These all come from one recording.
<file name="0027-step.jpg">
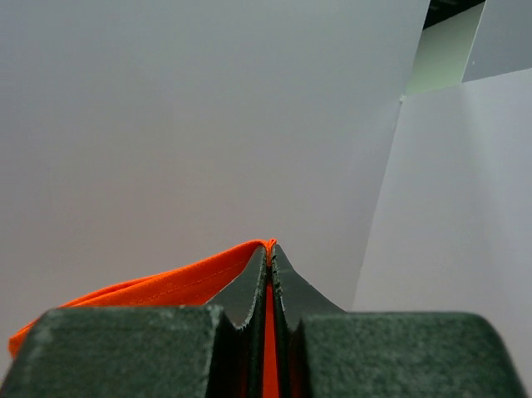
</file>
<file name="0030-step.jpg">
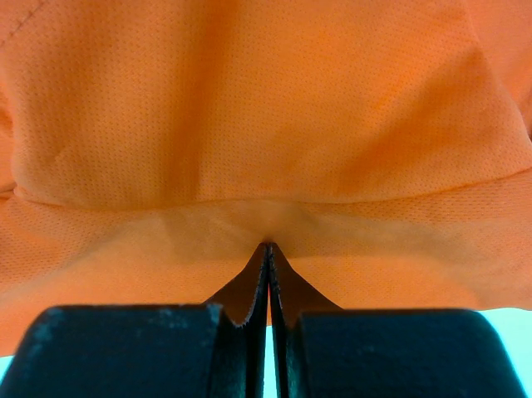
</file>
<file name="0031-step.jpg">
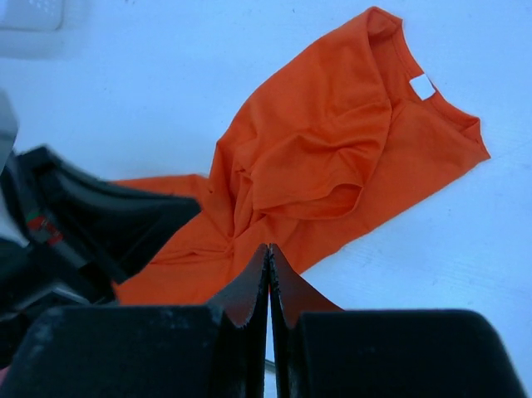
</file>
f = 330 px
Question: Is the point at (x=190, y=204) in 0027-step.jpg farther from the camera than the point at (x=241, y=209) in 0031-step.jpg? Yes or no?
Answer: Yes.

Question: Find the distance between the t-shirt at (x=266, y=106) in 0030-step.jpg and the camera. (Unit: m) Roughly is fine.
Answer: 0.11

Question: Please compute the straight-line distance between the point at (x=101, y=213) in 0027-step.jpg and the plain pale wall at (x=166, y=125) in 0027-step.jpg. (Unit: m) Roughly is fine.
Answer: 0.21

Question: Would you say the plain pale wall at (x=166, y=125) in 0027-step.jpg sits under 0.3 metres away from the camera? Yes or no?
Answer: No.

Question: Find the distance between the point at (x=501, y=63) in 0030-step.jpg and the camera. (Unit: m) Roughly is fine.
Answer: 0.11

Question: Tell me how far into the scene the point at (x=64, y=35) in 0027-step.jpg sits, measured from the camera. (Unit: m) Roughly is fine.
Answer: 0.51

